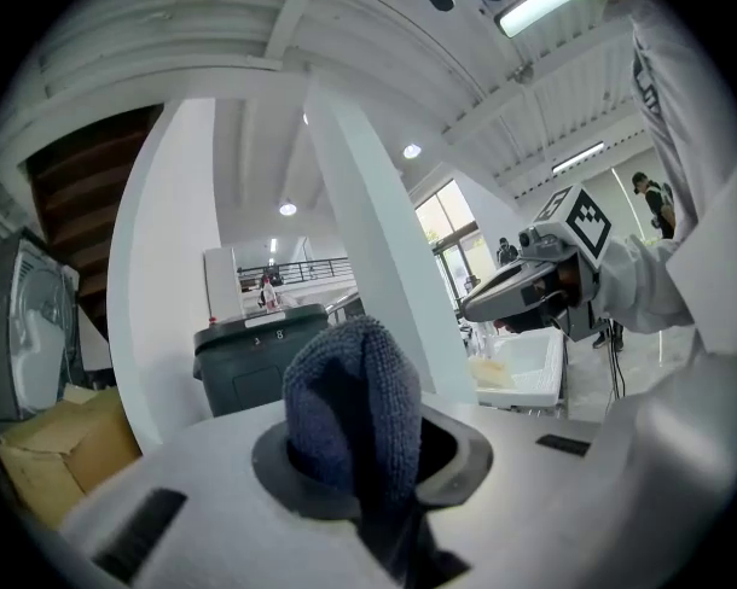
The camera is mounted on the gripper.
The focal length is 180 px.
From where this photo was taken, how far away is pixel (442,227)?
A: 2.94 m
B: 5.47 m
B
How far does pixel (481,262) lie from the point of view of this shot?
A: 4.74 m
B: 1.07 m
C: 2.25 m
A
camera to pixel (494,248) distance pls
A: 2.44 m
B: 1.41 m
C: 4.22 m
C
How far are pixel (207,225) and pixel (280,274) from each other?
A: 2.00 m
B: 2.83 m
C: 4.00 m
C
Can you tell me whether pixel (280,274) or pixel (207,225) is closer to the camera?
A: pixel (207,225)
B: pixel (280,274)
A
